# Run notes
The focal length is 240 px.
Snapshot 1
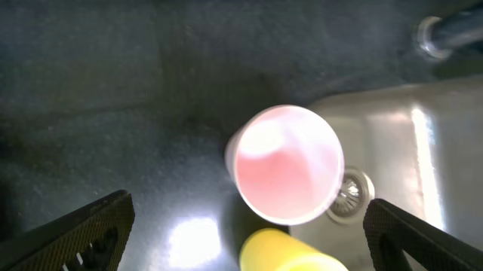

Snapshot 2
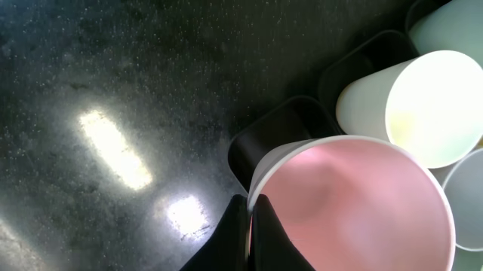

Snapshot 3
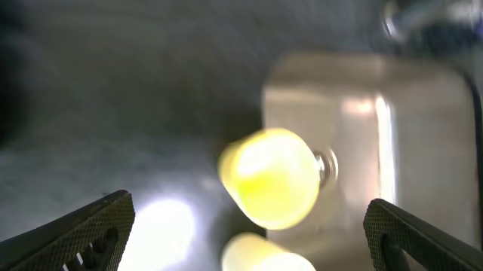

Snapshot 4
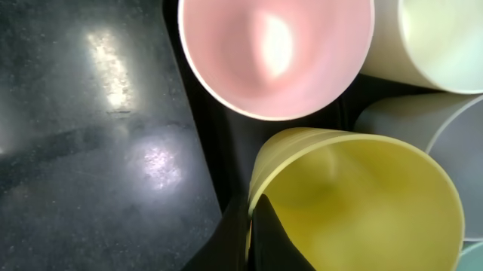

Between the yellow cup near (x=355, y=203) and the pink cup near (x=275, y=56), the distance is one hundred eight millimetres.
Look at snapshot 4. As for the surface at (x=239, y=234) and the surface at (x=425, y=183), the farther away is the surface at (x=425, y=183).
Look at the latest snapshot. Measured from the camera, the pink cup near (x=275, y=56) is one hundred seventy millimetres away.
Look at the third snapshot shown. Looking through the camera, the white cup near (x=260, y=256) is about two hundred thirteen millimetres away.
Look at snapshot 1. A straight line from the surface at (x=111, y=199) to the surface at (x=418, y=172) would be three hundred fifty millimetres long.
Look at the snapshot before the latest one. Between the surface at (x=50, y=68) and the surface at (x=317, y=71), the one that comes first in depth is the surface at (x=50, y=68).
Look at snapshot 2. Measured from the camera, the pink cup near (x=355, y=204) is one hundred thirty-six millimetres away.
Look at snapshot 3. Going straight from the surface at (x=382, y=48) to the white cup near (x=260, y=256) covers three hundred fifty-nine millimetres.
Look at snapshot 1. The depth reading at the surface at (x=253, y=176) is two hundred twenty-seven millimetres.
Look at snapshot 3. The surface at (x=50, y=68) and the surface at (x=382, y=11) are four hundred fifty-four millimetres apart.
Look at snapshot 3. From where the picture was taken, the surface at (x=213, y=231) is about two hundred sixty-five millimetres away.
